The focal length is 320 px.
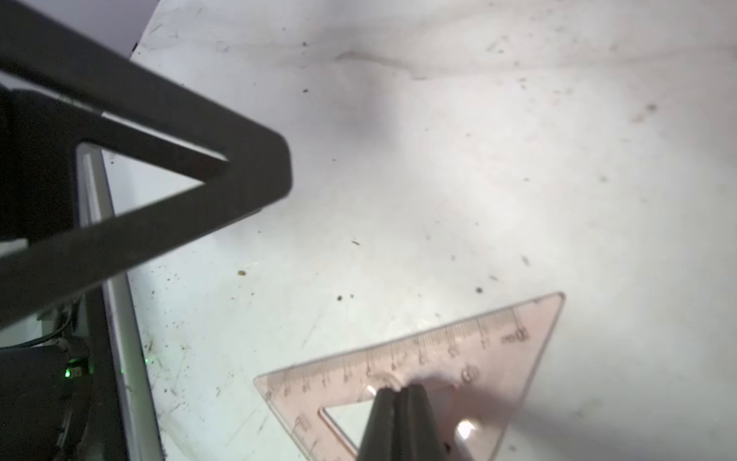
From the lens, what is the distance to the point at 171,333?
18.4 centimetres

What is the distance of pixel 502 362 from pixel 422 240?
0.040 meters

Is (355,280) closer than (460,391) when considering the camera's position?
No

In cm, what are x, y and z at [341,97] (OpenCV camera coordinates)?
(-1.1, -5.2, 13.6)

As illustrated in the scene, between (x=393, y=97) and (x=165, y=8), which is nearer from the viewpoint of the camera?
(x=393, y=97)

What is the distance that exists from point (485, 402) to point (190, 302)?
15.2 centimetres

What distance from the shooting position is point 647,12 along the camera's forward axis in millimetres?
77

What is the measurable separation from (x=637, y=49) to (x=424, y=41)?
0.066 m

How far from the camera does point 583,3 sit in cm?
8.6

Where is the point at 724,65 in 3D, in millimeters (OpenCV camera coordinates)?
(83, -36, 67)

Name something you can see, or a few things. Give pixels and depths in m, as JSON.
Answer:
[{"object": "white marble table", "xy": [592, 137], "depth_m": 0.080}]

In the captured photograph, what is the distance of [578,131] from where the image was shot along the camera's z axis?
0.082 m

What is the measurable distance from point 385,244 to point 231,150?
5.5cm

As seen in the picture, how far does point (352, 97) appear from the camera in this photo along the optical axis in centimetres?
13.2

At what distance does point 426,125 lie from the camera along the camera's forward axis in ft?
0.359

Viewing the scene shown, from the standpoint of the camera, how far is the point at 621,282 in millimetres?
73

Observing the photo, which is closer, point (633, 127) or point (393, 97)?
point (633, 127)

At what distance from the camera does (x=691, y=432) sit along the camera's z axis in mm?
64
